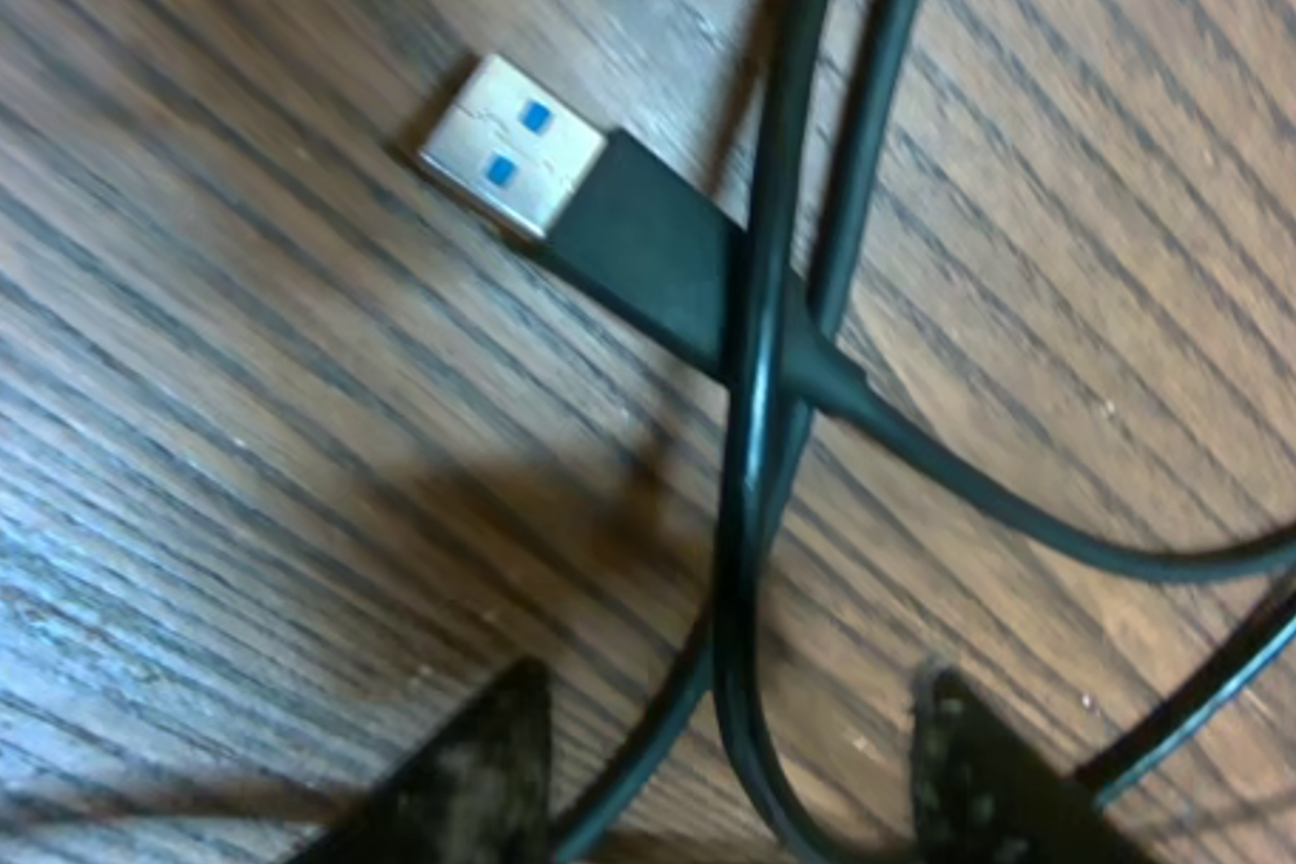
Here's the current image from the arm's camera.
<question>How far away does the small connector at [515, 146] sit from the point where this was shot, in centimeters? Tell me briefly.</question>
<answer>8.2 cm.</answer>
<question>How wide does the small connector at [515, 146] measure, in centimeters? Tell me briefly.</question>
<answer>About 1.3 cm.</answer>
